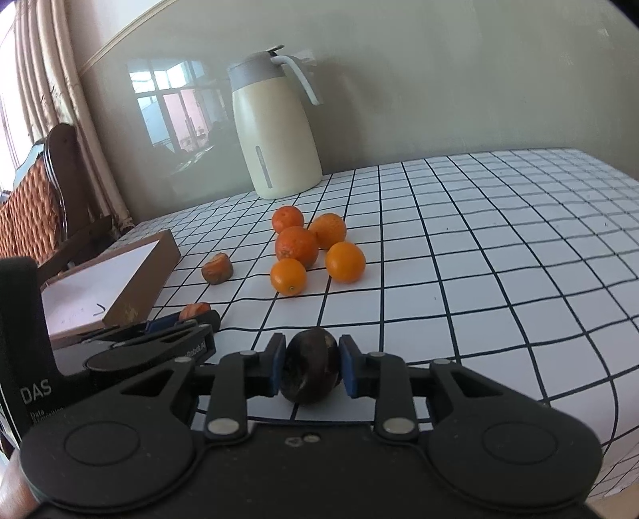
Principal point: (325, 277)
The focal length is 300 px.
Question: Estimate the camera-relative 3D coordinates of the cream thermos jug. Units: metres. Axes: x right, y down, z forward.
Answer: (-0.068, -0.238, 0.460)

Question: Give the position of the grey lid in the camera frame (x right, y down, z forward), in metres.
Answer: (-0.098, -0.343, 0.410)

